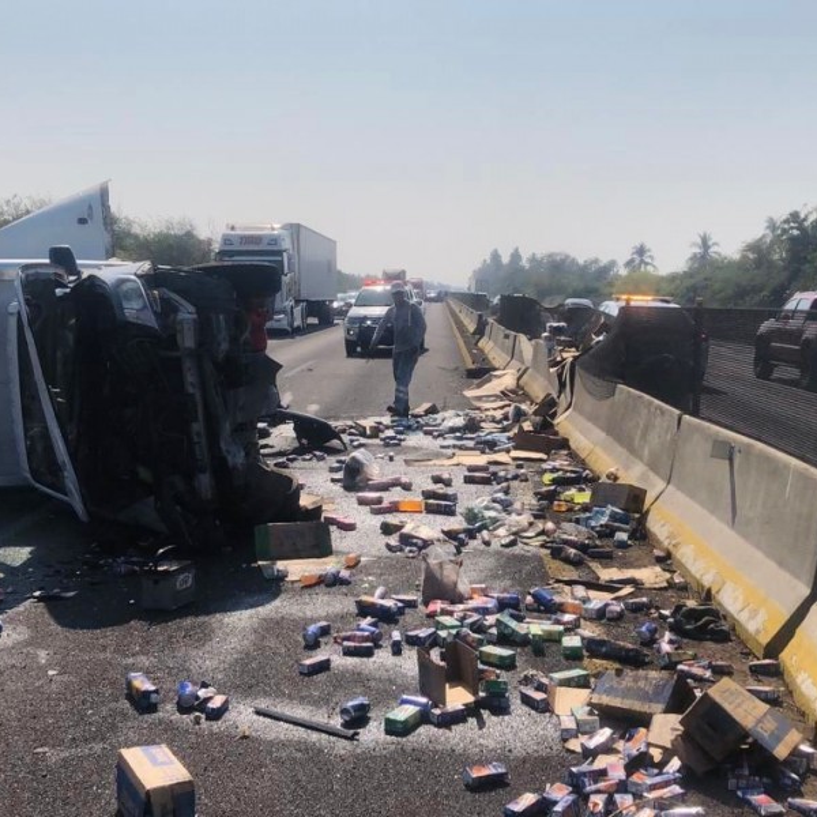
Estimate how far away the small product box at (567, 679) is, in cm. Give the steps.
Endpoints: (548, 678), (591, 678)
Actual size ≈ 22.8 cm
Size in pixels = 591 - 548 = 43 px
Focal length ≈ 970 px
Depth = focal length * actual size / size in pixels = 970 * 22.8 / 43 = 514.3 cm
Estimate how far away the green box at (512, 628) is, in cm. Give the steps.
Endpoints: (495, 630), (528, 630)
Actual size ≈ 19.5 cm
Size in pixels = 528 - 495 = 33 px
Depth = focal length * actual size / size in pixels = 970 * 19.5 / 33 = 573.2 cm
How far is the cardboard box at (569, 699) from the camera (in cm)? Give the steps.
Endpoints: (549, 697), (590, 697)
Actual size ≈ 20.6 cm
Size in pixels = 590 - 549 = 41 px
Depth = focal length * actual size / size in pixels = 970 * 20.6 / 41 = 487.4 cm
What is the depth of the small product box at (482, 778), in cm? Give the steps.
Endpoints: (463, 780), (509, 773)
Actual size ≈ 19.7 cm
Size in pixels = sqrt((509 - 463)^2 + (780 - 773)^2) = 47 px
Depth = focal length * actual size / size in pixels = 970 * 19.7 / 47 = 406.6 cm
